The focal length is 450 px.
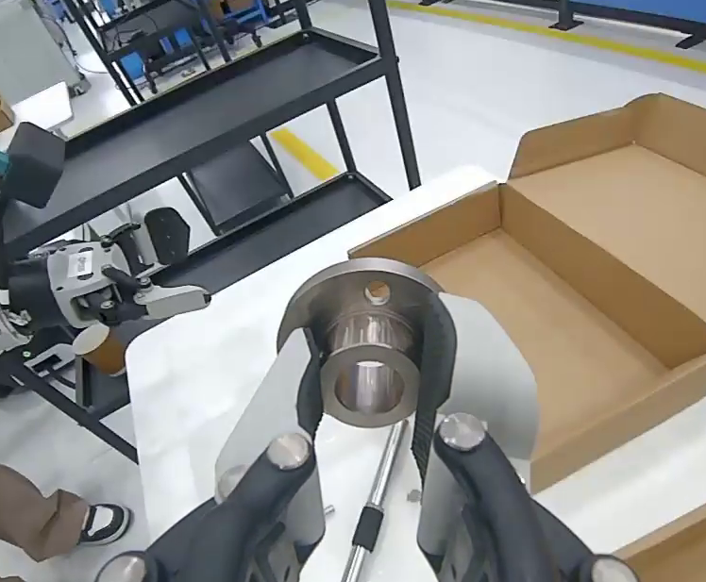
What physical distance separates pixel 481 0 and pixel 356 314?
3294 mm

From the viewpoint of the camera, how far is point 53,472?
1183 mm

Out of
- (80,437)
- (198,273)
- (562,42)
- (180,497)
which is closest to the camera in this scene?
(180,497)

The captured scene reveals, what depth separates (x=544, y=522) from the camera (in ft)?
0.240

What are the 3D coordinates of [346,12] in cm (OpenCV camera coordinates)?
(-4.5, -193.1, 323.9)

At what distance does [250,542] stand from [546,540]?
47 millimetres

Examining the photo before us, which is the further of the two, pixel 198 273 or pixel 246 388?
pixel 198 273

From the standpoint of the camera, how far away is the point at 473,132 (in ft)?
5.775

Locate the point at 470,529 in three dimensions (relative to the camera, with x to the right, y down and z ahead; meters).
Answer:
(0.021, 0.043, 0.079)

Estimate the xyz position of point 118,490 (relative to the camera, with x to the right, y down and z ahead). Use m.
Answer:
(-0.538, 0.464, 1.080)

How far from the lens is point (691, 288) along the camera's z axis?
0.363 metres

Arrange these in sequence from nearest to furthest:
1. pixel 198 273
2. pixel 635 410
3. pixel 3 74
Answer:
1. pixel 635 410
2. pixel 198 273
3. pixel 3 74

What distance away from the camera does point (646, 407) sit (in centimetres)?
32.1

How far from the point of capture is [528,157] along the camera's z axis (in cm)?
52.5

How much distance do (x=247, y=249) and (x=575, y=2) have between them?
2002 millimetres

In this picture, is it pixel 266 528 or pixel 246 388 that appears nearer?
pixel 266 528

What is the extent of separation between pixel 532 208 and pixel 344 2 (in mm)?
3568

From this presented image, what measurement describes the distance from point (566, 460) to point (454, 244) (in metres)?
0.299

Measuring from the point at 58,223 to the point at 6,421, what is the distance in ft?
3.568

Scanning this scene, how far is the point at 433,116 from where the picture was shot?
195.1cm

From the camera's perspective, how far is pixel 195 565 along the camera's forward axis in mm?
67

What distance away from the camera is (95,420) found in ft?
2.683

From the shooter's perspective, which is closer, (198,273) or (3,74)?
(198,273)
